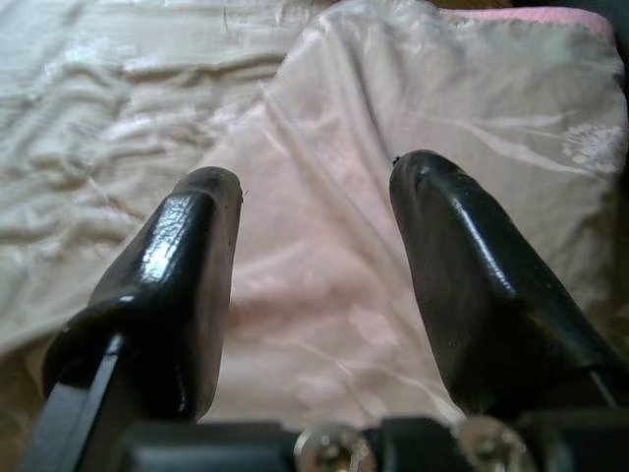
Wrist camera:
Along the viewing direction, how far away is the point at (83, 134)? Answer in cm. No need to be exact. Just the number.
54
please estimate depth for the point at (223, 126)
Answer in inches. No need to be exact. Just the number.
21
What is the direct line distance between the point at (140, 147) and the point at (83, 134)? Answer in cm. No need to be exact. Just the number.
9
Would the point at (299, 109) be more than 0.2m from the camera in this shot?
yes
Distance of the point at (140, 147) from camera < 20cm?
no
